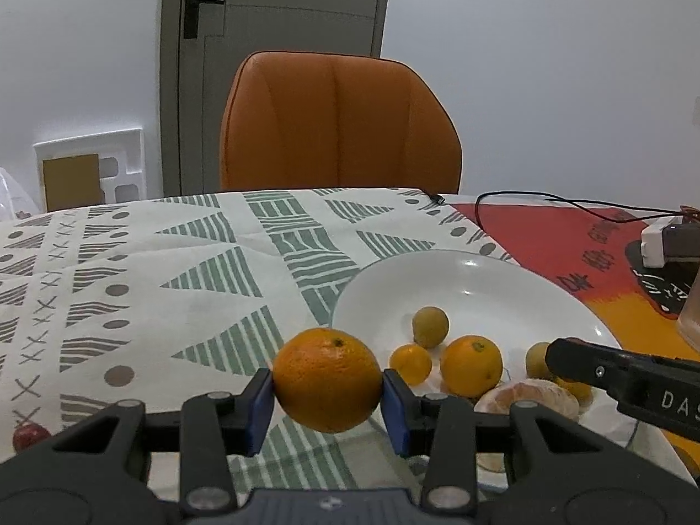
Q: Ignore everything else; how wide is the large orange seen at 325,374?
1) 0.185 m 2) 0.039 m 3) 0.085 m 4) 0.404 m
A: 2
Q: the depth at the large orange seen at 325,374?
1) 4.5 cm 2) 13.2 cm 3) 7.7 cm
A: 2
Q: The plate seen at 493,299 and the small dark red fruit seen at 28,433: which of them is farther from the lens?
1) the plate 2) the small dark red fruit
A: 1
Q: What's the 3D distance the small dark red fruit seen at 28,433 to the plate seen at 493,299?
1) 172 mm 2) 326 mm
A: 2
